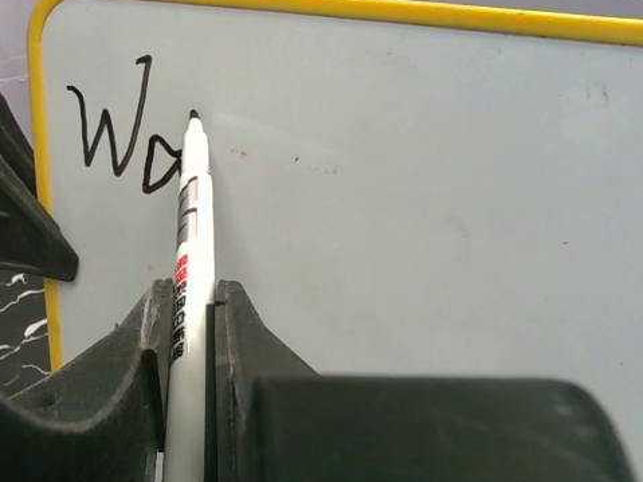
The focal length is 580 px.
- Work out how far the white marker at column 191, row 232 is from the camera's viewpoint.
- about 0.148m
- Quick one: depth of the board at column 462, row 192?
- about 0.188m
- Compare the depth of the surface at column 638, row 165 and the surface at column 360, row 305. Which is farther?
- the surface at column 360, row 305
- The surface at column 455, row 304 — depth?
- about 0.204m
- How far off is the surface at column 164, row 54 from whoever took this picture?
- about 0.187m
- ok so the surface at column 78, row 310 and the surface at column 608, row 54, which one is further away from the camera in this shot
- the surface at column 78, row 310
